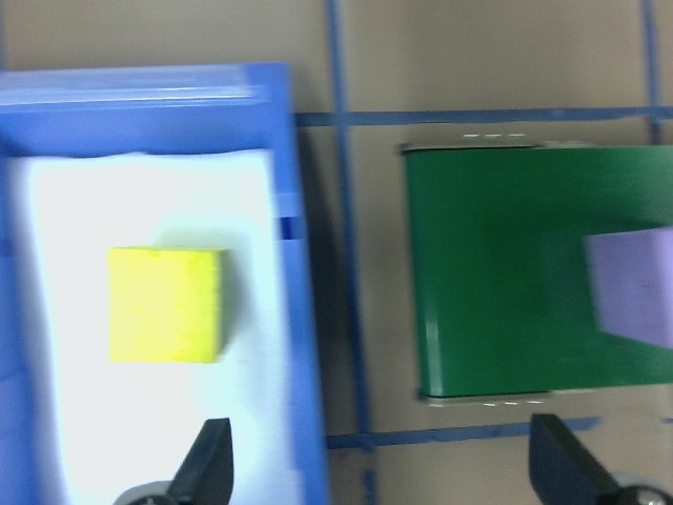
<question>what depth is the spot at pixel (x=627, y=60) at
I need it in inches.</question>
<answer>15.0 inches.</answer>
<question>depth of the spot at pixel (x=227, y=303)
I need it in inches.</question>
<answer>12.7 inches.</answer>
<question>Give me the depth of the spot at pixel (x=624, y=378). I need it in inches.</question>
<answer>12.1 inches.</answer>
